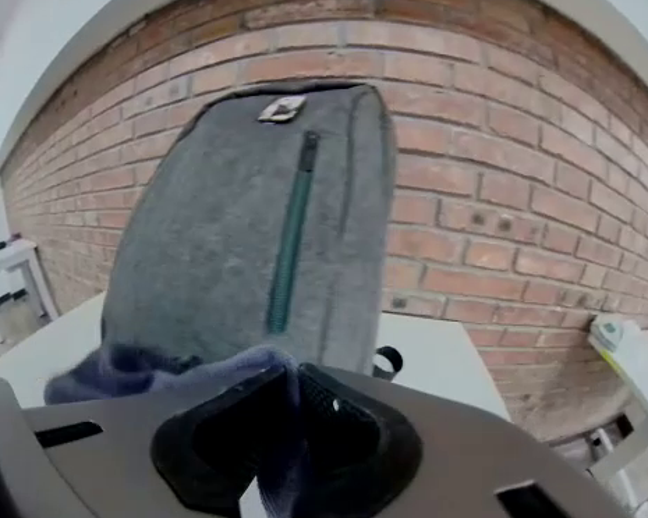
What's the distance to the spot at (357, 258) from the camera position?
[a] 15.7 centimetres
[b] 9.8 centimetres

[a]

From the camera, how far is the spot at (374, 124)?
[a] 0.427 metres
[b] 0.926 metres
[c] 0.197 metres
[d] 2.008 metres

[c]

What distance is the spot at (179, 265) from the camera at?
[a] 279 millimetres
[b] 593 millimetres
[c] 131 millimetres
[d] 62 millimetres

[c]

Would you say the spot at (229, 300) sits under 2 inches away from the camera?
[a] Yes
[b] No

[b]

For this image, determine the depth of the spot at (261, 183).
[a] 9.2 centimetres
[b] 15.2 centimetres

[b]

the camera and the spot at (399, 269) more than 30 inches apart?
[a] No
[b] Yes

[a]

